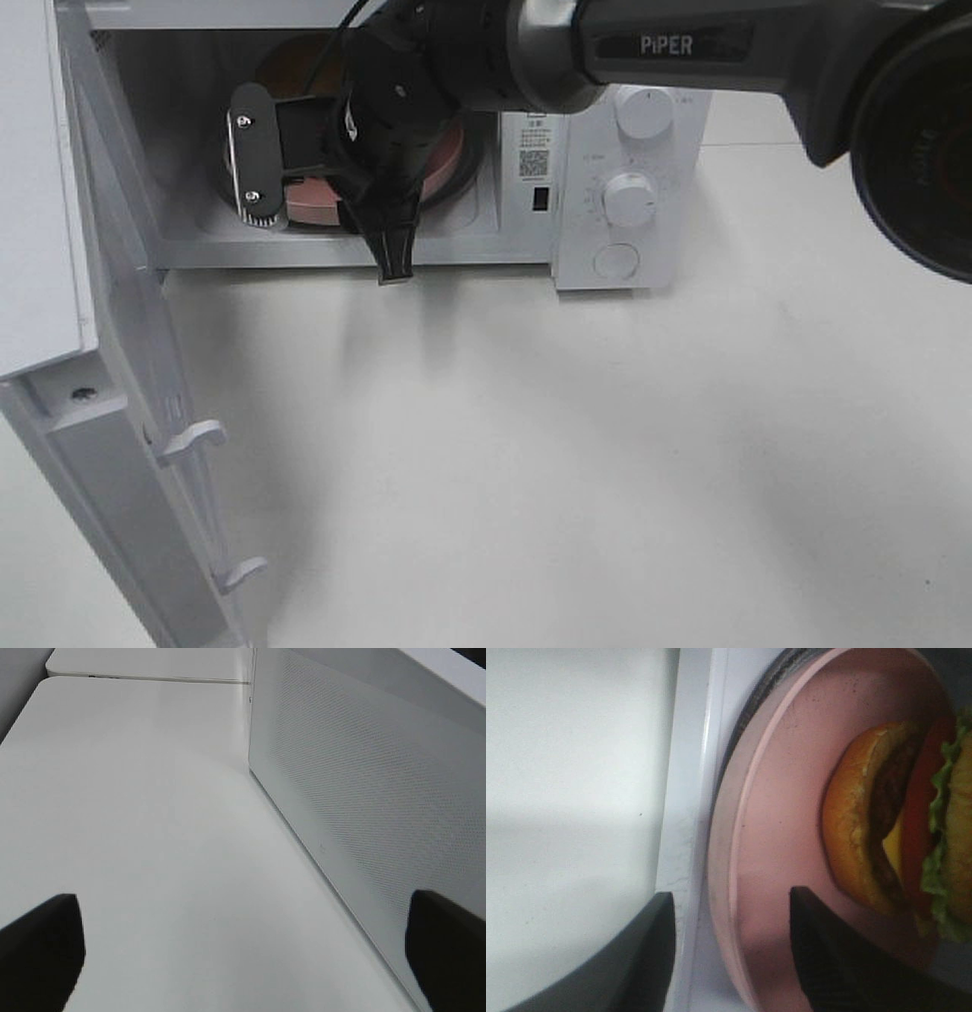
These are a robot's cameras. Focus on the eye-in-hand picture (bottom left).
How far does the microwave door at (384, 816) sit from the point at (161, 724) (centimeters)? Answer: 35.5
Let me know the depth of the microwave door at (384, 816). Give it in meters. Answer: 0.350
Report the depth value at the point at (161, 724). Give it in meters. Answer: 0.622
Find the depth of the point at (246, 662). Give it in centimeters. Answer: 76.9
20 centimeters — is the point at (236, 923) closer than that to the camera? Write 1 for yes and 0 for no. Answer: 0
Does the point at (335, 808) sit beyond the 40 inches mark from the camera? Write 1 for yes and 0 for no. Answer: 0
